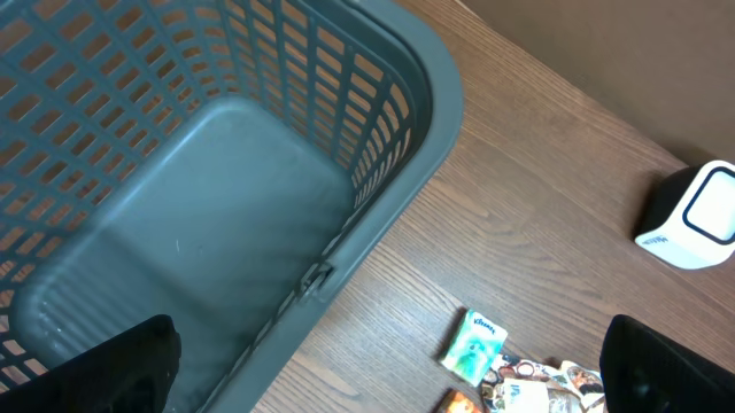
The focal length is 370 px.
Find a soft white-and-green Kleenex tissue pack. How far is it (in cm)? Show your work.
Pixel: (478, 340)
Edge pixels: (457, 373), (489, 321)
Apparent span = √((489 − 457)² + (373 − 321)²) = 61 px
Physical span ≈ 7.4 cm
Distance = focal length × physical span / apparent span = 370 × 7.4 / 61 = 44.9 cm
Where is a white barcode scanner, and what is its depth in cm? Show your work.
Pixel: (687, 225)
Edge pixels: (685, 169), (685, 269)
Apparent span = 269 − 169 = 100 px
Physical span ≈ 13.4 cm
Distance = focal length × physical span / apparent span = 370 × 13.4 / 100 = 49.6 cm
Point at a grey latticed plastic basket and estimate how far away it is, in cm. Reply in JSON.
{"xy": [231, 127], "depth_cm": 46.7}
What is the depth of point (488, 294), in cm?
48.4
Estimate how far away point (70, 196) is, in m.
0.373
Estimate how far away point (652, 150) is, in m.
0.557
